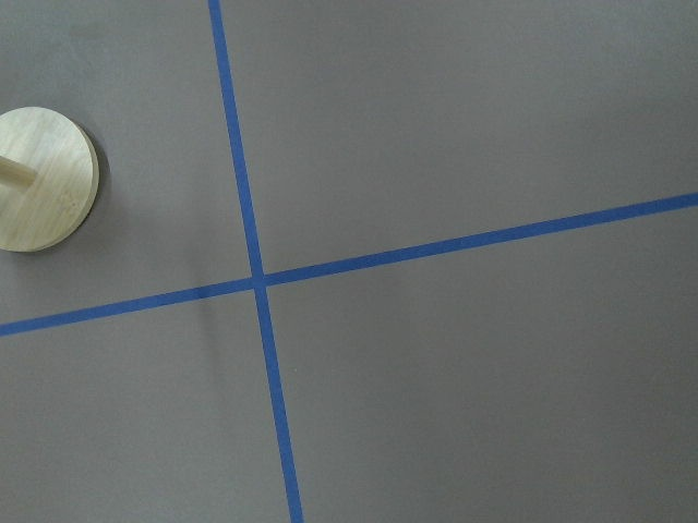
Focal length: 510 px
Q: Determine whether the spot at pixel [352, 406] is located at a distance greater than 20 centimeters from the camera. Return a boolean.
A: true
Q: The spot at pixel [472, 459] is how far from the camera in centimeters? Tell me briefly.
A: In camera coordinates, the spot at pixel [472, 459] has a depth of 39.1 centimeters.
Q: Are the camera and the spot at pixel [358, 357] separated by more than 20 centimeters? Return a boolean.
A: true
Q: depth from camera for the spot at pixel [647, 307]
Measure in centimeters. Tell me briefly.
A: The estimated depth of the spot at pixel [647, 307] from the camera is 38.7 centimeters.
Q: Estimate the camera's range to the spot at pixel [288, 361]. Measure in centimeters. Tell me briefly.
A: The spot at pixel [288, 361] lies at roughly 41.1 centimeters from the camera.
